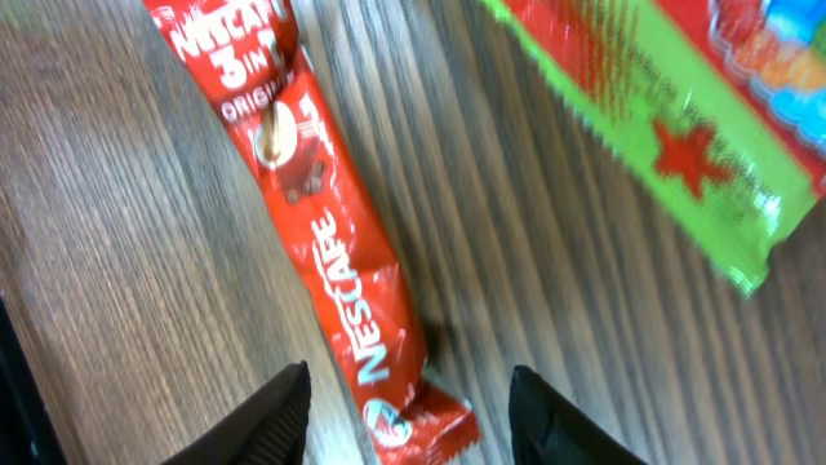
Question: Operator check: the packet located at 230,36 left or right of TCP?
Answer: left

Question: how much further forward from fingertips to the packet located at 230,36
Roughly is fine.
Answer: 5 centimeters

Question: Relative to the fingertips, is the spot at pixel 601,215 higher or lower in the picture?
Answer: higher

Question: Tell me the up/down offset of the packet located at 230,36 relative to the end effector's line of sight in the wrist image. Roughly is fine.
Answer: 7 centimeters up

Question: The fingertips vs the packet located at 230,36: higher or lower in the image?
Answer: lower

